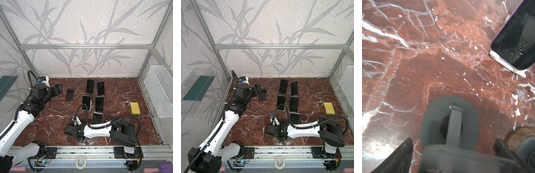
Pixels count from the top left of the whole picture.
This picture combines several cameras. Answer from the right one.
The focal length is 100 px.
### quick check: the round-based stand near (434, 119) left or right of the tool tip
left

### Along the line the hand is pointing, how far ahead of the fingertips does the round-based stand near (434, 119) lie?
approximately 3.7 cm

